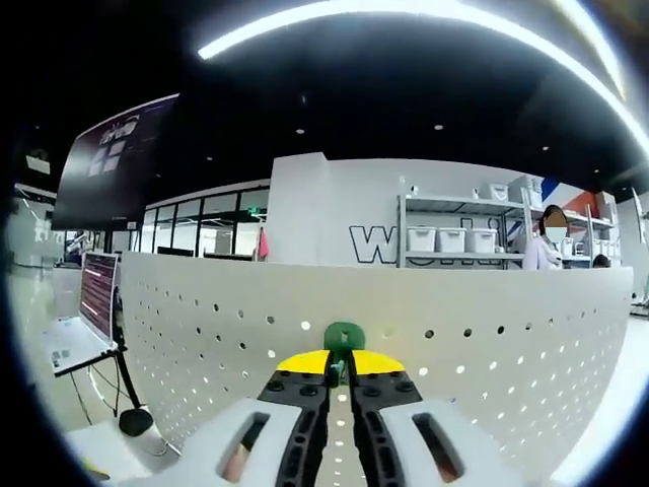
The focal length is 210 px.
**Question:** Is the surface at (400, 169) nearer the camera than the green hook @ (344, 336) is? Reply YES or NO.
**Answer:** NO

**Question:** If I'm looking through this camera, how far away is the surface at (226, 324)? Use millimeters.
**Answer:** 140mm

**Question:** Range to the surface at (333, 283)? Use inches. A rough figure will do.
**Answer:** 5in

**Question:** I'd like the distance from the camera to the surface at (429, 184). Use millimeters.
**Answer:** 2483mm

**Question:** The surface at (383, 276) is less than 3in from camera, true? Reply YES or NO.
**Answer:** NO

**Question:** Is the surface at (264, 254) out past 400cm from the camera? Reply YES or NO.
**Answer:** NO

